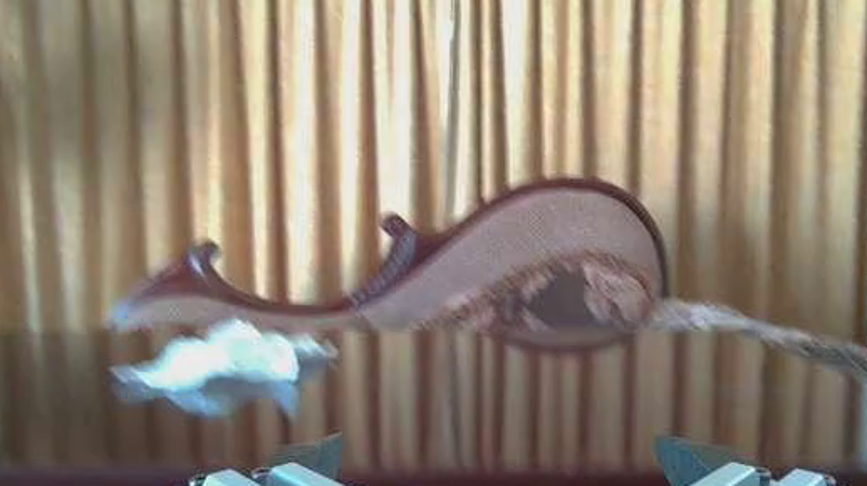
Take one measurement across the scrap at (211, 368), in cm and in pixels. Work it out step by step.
Actual span ≈ 17.1 cm
Opposite edges: (113, 373), (327, 364)
Span in pixels = sqrt((327 - 113)^2 + (373 - 364)^2) = 214 px
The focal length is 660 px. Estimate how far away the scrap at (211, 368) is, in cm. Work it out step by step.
Distance = focal length * actual span / span in pixels = 660 * 17.1 / 214 = 52.7 cm
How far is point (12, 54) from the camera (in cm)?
234.2
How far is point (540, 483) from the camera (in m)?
0.328
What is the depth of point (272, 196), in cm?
241.7
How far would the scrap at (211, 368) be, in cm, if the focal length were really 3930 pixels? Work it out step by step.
Distance = focal length * actual span / span in pixels = 3930 * 17.1 / 214 = 314.0 cm
